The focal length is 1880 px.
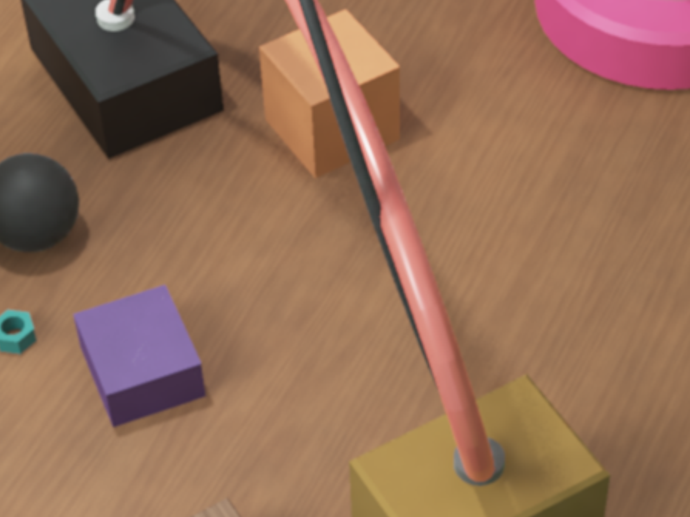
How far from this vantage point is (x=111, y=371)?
745 millimetres

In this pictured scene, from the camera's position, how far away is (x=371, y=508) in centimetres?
67.0

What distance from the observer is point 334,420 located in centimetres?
75.2

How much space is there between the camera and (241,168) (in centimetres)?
84.7

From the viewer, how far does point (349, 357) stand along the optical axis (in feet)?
2.538

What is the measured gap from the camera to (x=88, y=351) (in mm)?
752

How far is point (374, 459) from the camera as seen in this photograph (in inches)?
26.32

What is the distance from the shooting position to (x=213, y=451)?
29.29 inches

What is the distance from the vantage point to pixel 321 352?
776 mm
